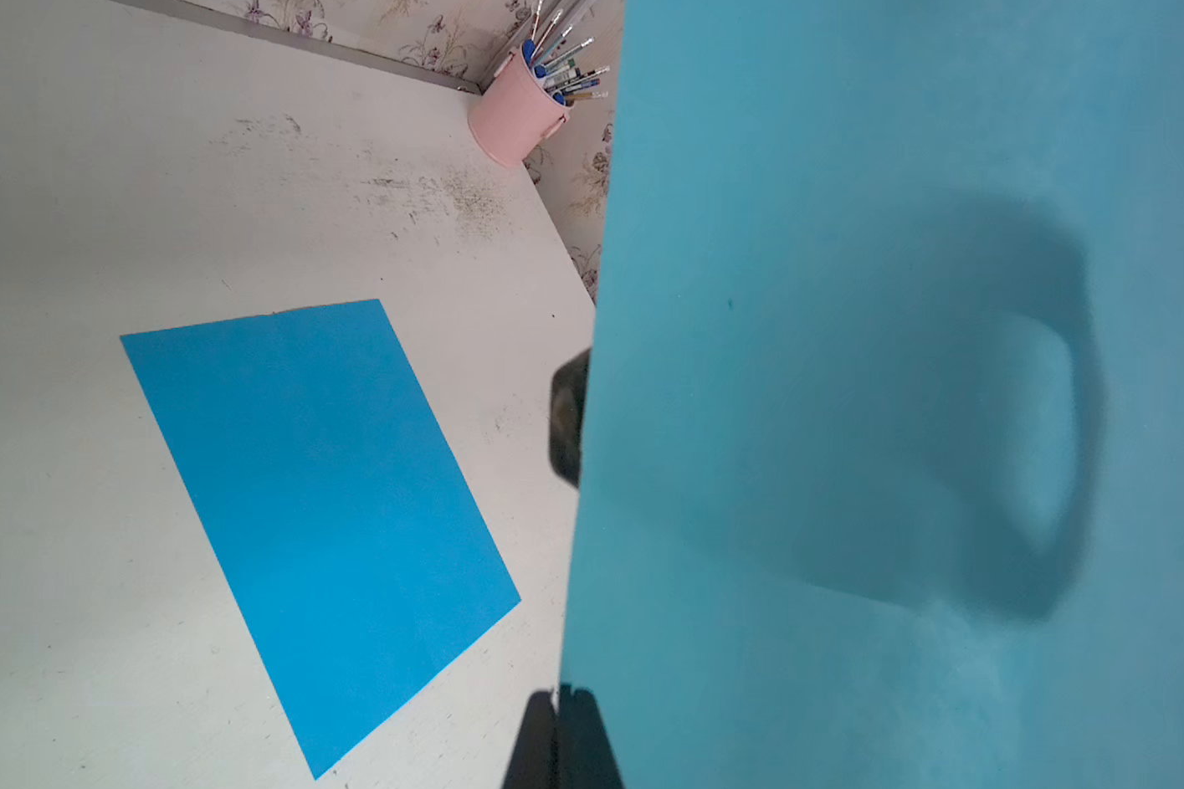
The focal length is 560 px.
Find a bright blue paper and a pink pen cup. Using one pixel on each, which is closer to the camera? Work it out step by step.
Bright blue paper: pixel (353, 545), depth ~ 43.0 cm
Pink pen cup: pixel (515, 117), depth ~ 73.6 cm
Compare the depths: 43.0 < 73.6
Closer to the camera: bright blue paper
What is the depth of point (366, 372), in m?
0.498
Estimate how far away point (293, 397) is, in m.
0.443
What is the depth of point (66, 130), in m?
0.402
